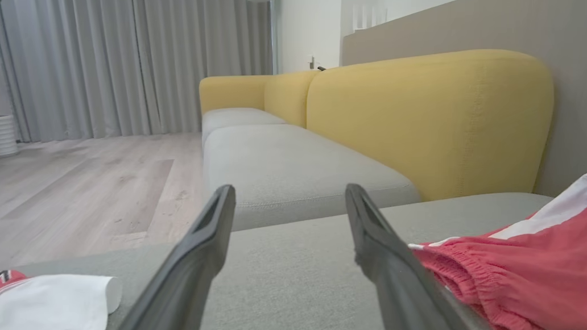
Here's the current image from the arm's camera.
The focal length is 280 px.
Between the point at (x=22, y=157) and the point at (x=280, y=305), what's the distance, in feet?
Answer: Roughly 10.7 ft
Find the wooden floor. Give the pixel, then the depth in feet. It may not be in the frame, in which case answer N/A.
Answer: (x=67, y=193), 5.1 ft
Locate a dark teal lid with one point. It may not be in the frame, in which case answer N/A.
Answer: N/A
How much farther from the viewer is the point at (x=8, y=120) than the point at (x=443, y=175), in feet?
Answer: Roughly 5.4 ft
